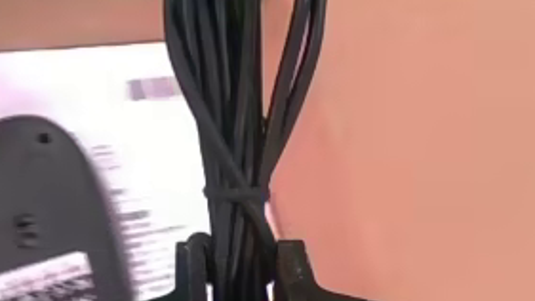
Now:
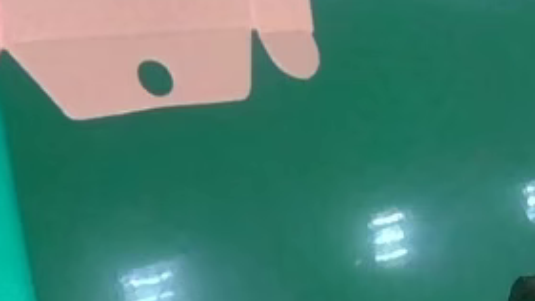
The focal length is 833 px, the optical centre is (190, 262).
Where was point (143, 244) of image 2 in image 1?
out of view
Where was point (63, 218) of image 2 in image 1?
out of view
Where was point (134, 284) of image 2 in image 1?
out of view
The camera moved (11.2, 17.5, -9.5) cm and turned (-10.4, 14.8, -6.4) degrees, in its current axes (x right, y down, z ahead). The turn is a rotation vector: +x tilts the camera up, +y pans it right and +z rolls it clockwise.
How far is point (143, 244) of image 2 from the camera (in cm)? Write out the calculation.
Same point in image 1: out of view, so can't triangulate
Depth by eye ≈ 54.3 cm
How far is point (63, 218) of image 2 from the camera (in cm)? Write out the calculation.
Same point in image 1: out of view, so can't triangulate
Depth by eye ≈ 50.9 cm
